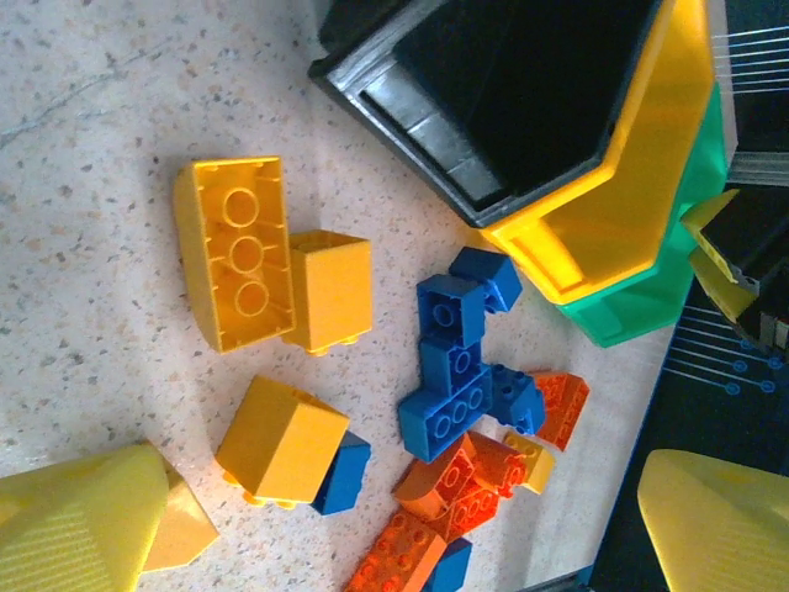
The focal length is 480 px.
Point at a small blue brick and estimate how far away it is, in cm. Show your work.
Pixel: (450, 301)
Edge pixels: (450, 276), (450, 342)
Span in the image = 342 - 276 = 66 px
Physical span: about 3.6 cm
Depth = focal length * physical span / span in the image = 480 * 3.6 / 66 = 26.2 cm
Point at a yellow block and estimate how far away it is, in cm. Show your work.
Pixel: (231, 221)
Edge pixels: (225, 160), (243, 345)
Span in the image = sqrt((243 - 225)^2 + (345 - 160)^2) = 186 px
Physical span: about 6.3 cm
Depth = focal length * physical span / span in the image = 480 * 6.3 / 186 = 16.3 cm
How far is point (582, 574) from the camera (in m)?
0.72
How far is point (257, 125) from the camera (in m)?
0.18
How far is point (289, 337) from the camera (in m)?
0.19
